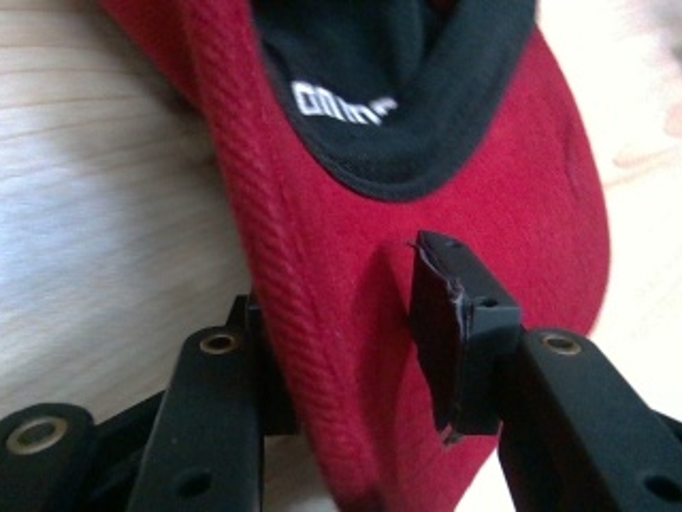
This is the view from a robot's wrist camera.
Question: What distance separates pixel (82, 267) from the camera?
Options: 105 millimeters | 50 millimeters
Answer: 105 millimeters

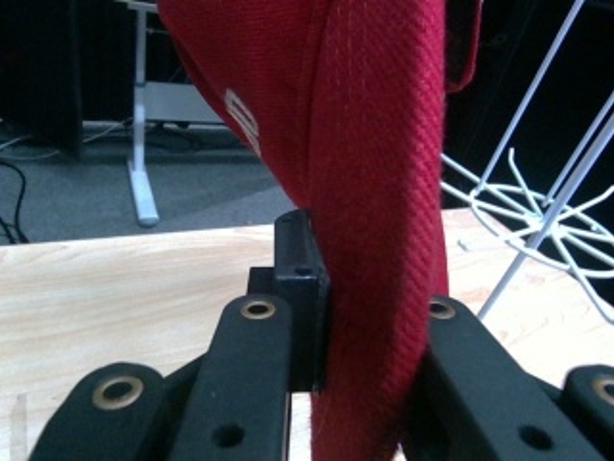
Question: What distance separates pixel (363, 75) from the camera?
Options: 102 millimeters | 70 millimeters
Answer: 70 millimeters

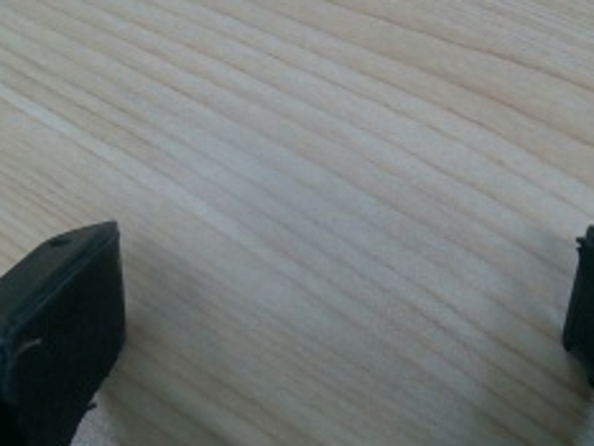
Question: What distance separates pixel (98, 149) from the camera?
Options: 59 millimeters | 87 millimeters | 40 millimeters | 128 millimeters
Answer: 128 millimeters

